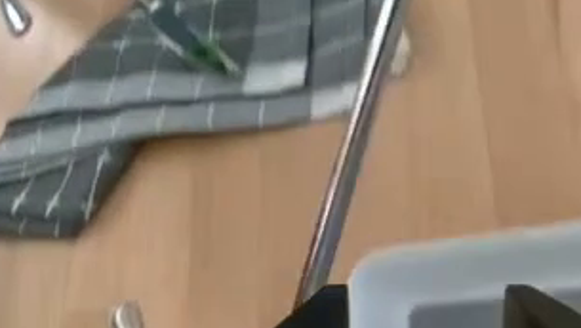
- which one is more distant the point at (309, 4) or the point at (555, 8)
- The point at (309, 4).
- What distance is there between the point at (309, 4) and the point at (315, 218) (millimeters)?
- ~145 mm.
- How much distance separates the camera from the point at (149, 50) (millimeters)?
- ~450 mm.
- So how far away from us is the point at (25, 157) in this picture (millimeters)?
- ~463 mm.
